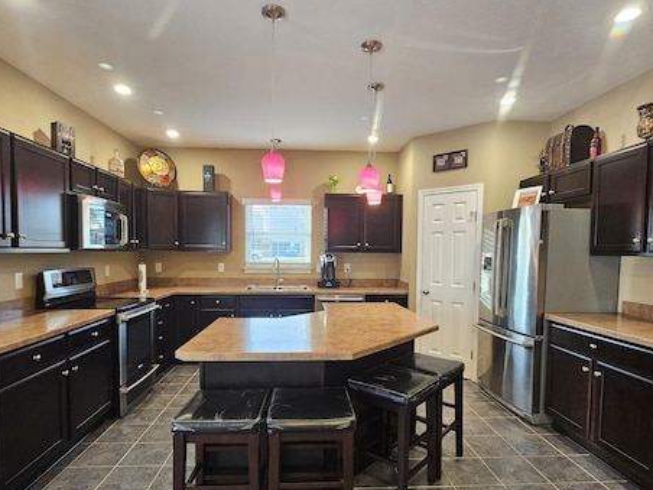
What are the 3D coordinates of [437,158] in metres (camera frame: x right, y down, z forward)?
(1.30, -1.00, 4.77)

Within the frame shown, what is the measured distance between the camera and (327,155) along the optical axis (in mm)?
5625

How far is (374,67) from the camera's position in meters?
3.09

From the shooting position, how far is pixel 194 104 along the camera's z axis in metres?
3.91

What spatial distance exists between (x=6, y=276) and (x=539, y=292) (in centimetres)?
408

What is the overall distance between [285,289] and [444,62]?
305 cm

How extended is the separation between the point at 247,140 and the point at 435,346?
3415 mm

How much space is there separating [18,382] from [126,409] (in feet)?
4.62

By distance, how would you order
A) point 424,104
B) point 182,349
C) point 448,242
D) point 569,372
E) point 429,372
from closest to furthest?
point 182,349, point 429,372, point 569,372, point 424,104, point 448,242

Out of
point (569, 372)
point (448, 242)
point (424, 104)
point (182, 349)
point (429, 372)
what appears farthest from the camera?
point (448, 242)

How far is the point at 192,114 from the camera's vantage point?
13.8 ft

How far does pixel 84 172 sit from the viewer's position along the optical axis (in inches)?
138

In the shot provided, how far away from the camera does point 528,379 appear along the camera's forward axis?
3.24m

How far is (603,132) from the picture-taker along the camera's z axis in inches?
140

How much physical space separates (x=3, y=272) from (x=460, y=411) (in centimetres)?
339

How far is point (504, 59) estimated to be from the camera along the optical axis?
295cm

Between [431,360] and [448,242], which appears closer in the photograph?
[431,360]

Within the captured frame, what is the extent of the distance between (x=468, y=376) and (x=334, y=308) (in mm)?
2092

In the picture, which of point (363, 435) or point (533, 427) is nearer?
point (363, 435)

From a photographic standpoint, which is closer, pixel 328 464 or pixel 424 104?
pixel 328 464

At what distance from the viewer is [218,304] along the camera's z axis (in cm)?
487

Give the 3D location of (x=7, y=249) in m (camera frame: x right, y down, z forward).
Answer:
(-2.00, 0.04, 2.53)

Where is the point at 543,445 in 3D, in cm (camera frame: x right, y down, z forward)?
(162, 150, 285)
